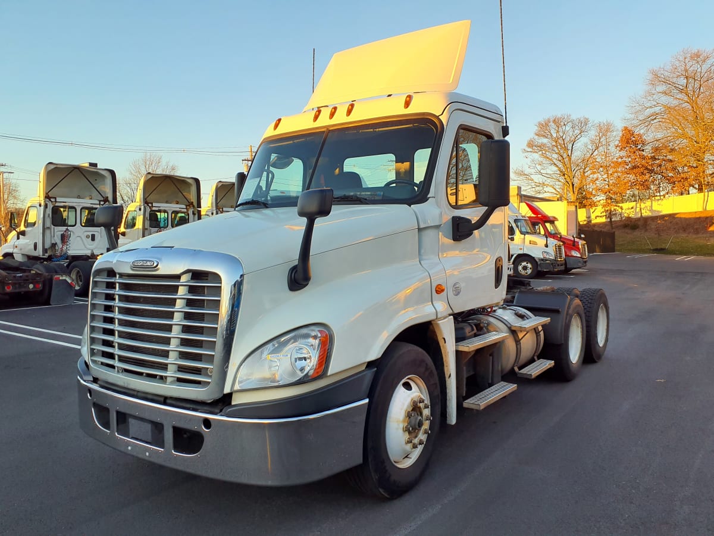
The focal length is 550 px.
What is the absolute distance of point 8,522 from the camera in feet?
10.8

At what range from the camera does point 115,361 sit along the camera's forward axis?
3324mm

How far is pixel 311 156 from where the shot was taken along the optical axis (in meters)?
4.46

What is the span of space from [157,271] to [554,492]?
2.85 meters

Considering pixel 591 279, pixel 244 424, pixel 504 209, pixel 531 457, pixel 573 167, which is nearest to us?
pixel 244 424

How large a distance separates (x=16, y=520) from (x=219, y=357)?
1744 mm

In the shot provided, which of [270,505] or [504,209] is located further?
[504,209]

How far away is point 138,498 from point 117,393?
2.56 ft

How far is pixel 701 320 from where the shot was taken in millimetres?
10703

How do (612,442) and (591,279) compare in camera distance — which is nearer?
(612,442)

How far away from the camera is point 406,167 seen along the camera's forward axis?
414 cm

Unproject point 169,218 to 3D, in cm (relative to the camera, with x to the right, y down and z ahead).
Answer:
(-660, -173, 1945)

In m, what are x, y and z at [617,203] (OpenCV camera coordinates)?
(24.29, -6.01, 51.34)

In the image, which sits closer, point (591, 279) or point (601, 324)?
point (601, 324)

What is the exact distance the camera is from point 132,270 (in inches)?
124

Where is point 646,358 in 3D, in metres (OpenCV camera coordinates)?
(3.93, 1.23, 7.50)

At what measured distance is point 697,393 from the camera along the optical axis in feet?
19.0

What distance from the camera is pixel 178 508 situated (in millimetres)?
3428

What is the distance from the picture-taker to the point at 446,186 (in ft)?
13.5

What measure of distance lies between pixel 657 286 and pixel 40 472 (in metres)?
17.7

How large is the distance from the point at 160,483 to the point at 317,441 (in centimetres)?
153

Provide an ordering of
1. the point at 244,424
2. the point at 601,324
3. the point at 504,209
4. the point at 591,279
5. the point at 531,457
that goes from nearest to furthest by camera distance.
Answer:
the point at 244,424, the point at 531,457, the point at 504,209, the point at 601,324, the point at 591,279

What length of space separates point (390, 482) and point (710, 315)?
10550 mm
